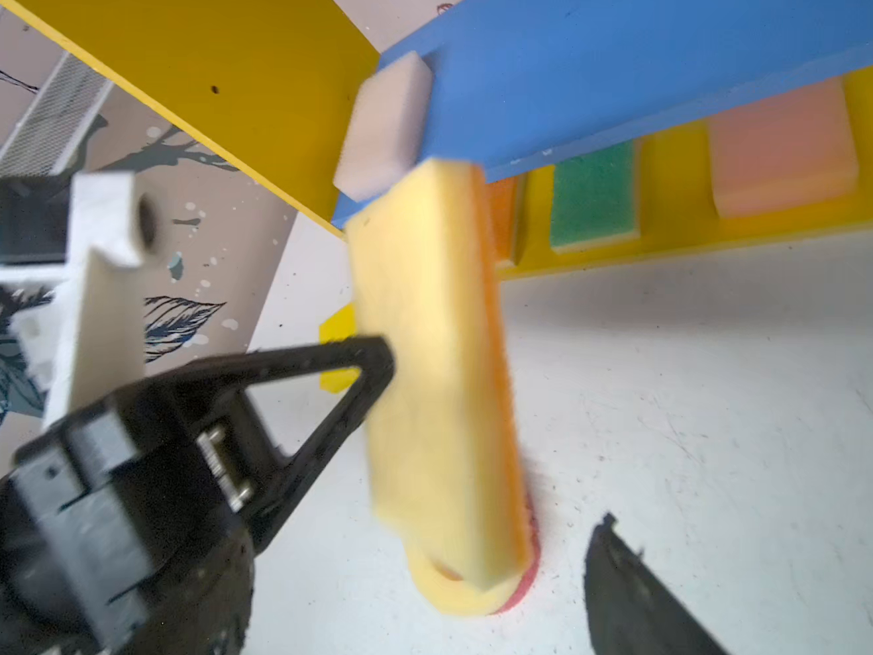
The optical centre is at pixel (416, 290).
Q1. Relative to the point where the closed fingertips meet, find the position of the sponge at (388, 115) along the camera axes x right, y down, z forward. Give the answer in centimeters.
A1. (-2.4, -18.4, 26.6)

